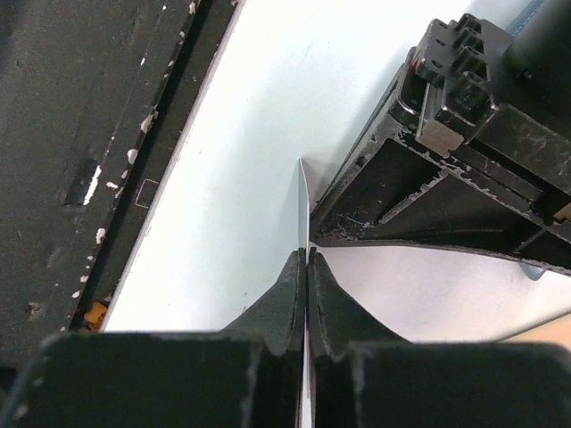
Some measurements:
**Let me know the depth of the point at [84, 56]. In centimeters, please. Digits only.**
12.8

**The point at [107, 94] and the point at [103, 198]: distance? In centimeters, please. Digits only.**
3.8

**Is the separation between the point at [386, 154] and the camera under 7 centimetres?**
no

**What's the depth to the point at [109, 99]? In centimeters, please. Digits only.**
13.5

**5 centimetres: is the point at [525, 190] farther than that from the camera?**
yes

